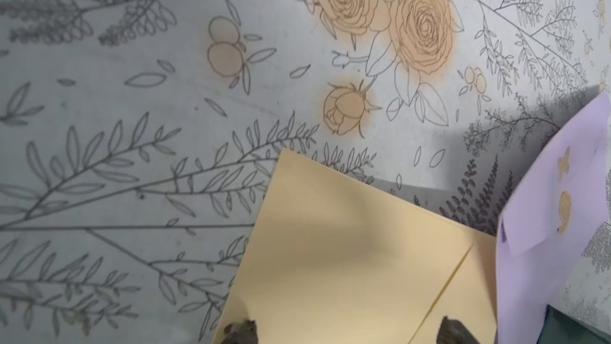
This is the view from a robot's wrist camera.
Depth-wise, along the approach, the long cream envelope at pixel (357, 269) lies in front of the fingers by 2.5 cm.
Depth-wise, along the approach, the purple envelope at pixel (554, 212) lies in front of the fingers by 9.8 cm.
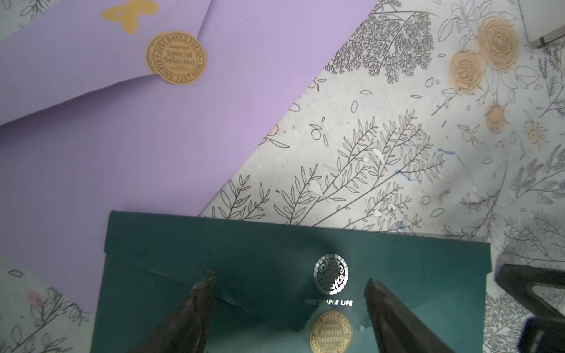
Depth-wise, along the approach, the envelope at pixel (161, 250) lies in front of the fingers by 0.7 cm.
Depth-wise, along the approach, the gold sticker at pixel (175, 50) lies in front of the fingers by 5.6 cm.
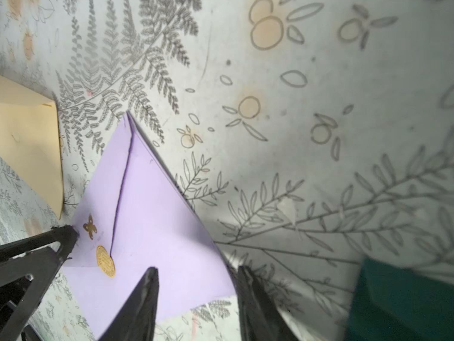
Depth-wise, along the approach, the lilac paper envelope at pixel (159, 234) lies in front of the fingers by 3.0 cm.
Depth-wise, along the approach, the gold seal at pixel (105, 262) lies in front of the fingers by 5.6 cm.
